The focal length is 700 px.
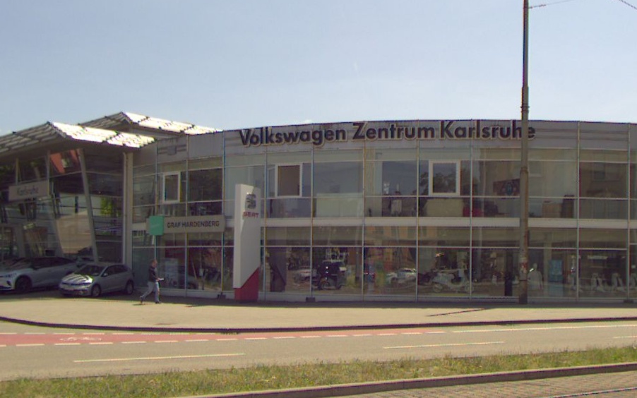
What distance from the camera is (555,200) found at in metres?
28.9

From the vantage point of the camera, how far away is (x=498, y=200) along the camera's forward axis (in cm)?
3153

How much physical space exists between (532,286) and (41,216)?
28.3 m

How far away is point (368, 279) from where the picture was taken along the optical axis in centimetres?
2952

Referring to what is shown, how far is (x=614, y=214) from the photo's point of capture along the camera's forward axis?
2892cm

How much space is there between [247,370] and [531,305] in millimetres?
17054

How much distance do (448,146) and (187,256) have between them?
1533 cm

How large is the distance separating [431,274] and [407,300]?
4461mm

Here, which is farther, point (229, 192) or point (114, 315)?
point (229, 192)

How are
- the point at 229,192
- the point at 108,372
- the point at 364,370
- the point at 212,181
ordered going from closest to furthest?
the point at 108,372 < the point at 364,370 < the point at 229,192 < the point at 212,181

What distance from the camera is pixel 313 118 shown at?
2981 centimetres

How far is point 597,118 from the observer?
29.1m

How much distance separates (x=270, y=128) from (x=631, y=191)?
56.9 ft

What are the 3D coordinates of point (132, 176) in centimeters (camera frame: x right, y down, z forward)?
(-955, -107, 3557)

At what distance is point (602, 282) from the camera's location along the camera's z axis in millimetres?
30447

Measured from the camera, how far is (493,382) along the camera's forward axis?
8230 millimetres

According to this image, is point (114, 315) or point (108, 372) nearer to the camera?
point (108, 372)

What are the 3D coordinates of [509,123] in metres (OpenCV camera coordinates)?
(7.76, -2.95, 28.83)

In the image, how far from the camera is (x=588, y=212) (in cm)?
2877

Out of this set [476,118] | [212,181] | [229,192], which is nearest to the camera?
[476,118]

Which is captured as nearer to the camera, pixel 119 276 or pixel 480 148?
pixel 480 148

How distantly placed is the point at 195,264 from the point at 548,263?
15.9 metres

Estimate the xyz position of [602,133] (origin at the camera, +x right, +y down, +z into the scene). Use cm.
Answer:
(1163, -258, 2910)
